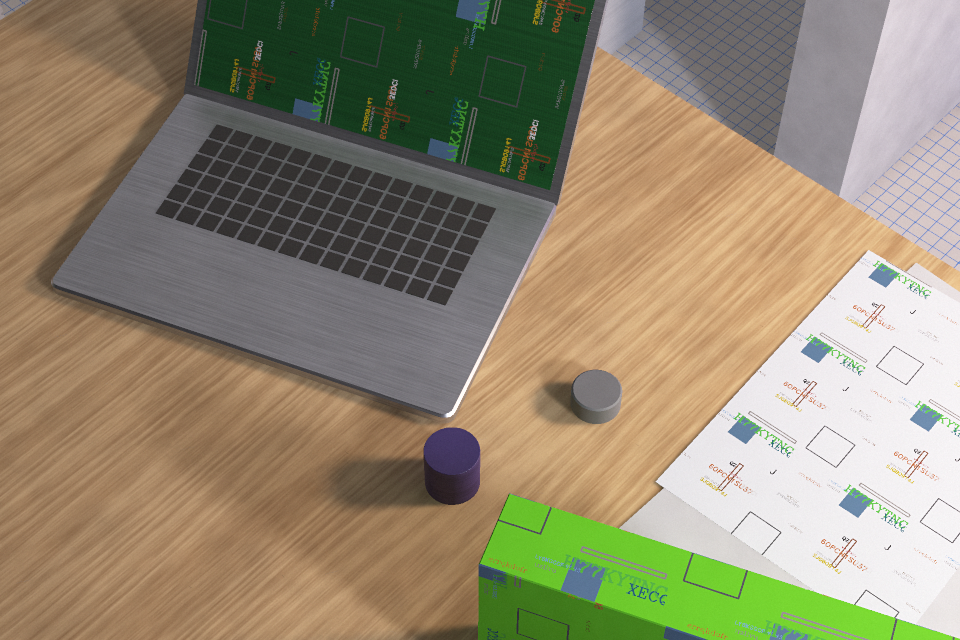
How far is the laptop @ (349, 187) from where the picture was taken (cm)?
140 cm
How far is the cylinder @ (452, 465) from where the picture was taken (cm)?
119 cm
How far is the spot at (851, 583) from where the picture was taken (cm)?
118 cm
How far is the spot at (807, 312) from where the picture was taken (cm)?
133 cm
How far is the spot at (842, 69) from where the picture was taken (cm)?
205 cm
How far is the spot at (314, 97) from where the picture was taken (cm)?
143 cm
